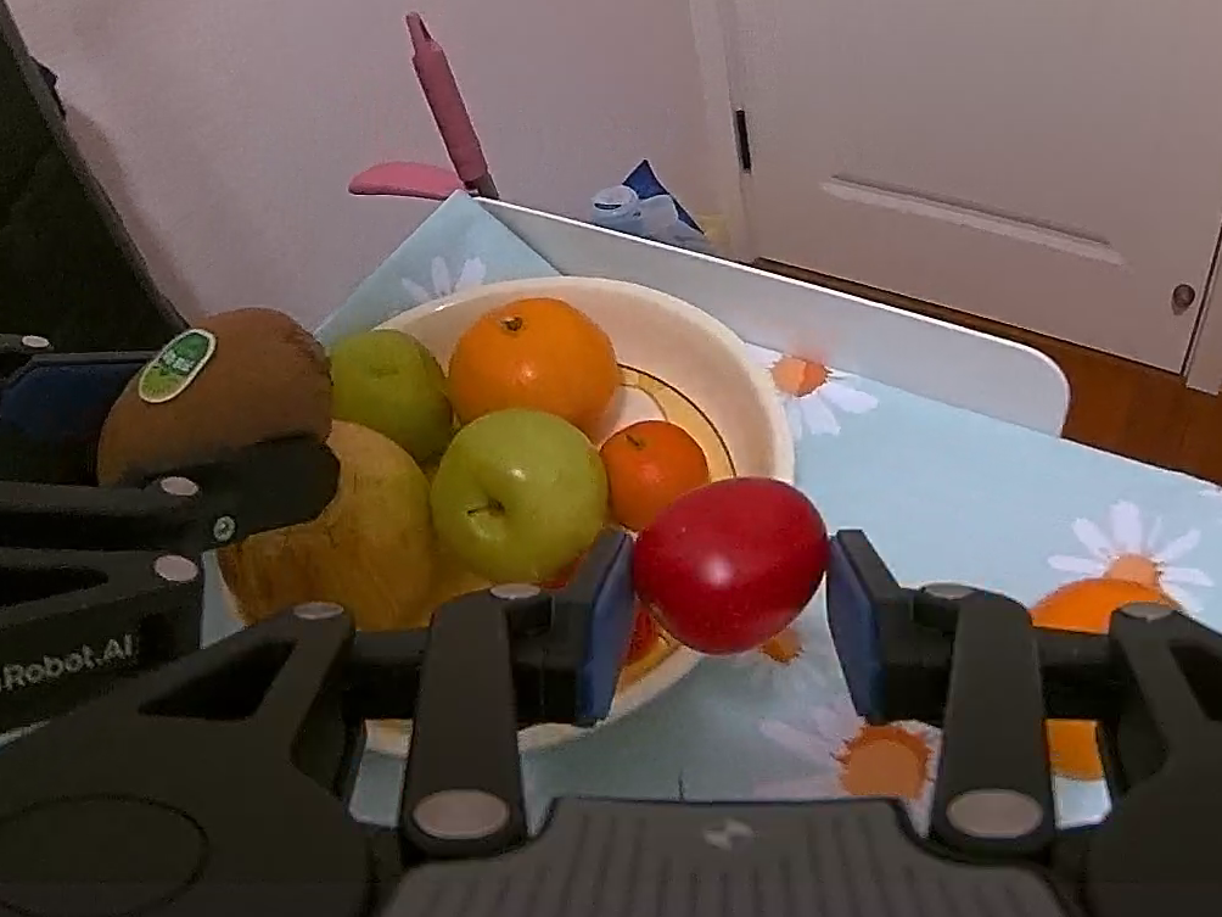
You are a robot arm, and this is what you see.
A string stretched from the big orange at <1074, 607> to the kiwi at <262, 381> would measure 21 centimeters.
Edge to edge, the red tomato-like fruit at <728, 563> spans 3 centimeters.
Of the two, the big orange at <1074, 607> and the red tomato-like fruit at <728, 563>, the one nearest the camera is the red tomato-like fruit.
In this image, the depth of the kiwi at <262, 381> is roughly 17 centimeters.
